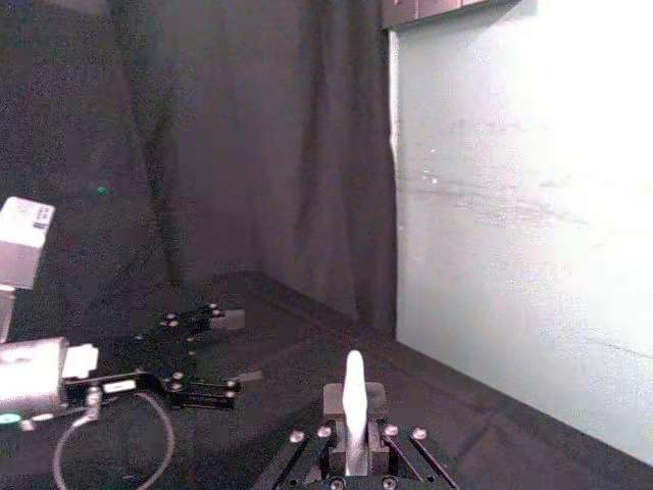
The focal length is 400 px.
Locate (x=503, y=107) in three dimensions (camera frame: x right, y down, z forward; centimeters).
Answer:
(30.0, -23.3, 67.4)

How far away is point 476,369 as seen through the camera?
832 mm

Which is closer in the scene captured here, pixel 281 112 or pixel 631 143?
pixel 631 143

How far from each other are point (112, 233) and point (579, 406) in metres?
0.874

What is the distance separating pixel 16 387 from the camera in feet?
0.923

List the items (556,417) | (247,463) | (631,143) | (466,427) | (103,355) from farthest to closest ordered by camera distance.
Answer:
1. (556,417)
2. (631,143)
3. (466,427)
4. (247,463)
5. (103,355)

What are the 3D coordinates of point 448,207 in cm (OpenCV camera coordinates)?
(24.5, -7.6, 80.3)

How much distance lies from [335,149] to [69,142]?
18.76 inches

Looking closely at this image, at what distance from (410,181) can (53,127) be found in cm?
65.7

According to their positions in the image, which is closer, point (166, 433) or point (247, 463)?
point (247, 463)

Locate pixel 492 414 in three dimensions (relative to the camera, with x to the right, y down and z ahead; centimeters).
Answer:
(17.4, 17.6, 41.6)

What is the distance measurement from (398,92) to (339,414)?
797mm

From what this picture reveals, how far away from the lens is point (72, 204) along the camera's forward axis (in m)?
0.673

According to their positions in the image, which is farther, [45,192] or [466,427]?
[45,192]

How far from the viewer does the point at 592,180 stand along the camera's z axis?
0.599 meters

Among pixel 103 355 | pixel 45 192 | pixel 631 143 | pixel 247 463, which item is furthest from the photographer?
pixel 45 192

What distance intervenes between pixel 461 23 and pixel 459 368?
0.674 m

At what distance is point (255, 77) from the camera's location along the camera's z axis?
2.457ft

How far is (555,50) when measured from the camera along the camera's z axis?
59.7 cm

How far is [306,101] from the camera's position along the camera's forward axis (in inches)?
31.39

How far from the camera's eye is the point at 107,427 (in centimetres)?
42.7

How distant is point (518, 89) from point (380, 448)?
67.6 cm

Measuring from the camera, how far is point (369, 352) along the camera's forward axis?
1.779ft
